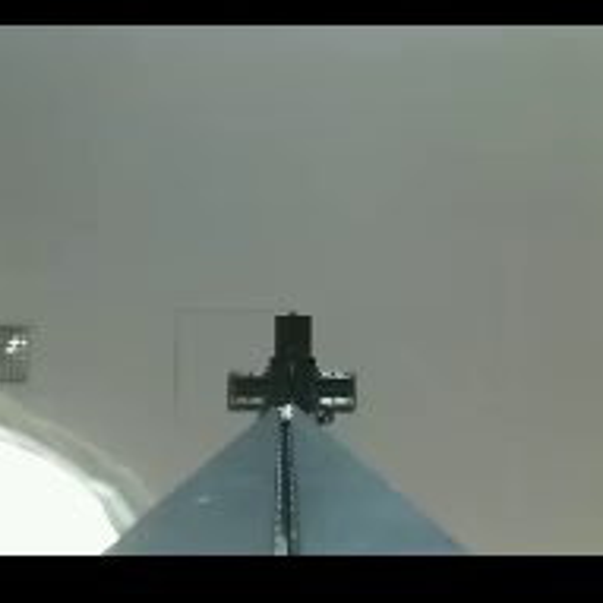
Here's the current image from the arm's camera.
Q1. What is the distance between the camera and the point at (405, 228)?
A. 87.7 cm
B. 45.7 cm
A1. B

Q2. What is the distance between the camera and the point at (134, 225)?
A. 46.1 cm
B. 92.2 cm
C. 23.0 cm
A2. A

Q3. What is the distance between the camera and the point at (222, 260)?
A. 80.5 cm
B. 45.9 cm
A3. B

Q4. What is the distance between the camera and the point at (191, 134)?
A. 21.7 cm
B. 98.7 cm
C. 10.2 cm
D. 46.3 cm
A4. D

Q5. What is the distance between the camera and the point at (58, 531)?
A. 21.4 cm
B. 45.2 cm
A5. B

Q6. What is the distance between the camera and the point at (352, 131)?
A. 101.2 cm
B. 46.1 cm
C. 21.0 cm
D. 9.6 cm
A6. B

